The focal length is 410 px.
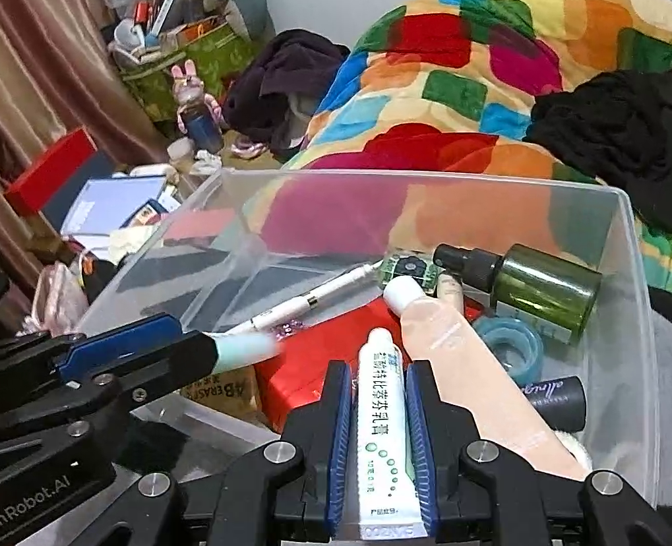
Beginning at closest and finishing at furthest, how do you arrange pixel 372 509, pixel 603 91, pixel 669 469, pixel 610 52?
pixel 372 509 < pixel 669 469 < pixel 603 91 < pixel 610 52

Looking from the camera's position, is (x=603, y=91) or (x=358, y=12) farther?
(x=358, y=12)

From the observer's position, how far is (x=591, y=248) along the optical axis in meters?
0.192

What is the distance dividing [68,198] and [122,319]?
37.83 inches

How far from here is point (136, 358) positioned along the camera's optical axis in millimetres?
129

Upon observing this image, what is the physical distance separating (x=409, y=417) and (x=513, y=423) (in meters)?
0.066

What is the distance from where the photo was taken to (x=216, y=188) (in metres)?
0.269

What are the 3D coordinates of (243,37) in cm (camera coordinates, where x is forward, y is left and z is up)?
(152.5, 41.9, 101.1)

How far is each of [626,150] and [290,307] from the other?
47.3 cm

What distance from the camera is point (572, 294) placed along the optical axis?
0.567ft

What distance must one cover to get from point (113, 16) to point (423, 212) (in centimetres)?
217.0

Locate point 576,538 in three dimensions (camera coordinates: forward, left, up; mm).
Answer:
(56, -45, -52)

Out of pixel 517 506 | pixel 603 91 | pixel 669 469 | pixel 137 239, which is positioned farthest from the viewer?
pixel 137 239

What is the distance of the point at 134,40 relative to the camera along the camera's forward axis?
152.1 centimetres

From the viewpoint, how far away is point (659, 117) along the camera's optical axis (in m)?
0.426

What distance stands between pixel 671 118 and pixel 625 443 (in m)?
0.582

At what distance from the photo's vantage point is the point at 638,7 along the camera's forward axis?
18.45 inches

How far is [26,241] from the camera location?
1394 mm

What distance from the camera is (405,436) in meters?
0.094

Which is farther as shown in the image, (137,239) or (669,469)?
(137,239)

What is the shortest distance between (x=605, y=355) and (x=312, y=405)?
14.0cm

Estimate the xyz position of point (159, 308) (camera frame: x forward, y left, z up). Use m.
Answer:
(0.235, 0.109, -0.021)

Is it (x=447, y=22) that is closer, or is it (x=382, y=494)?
(x=382, y=494)
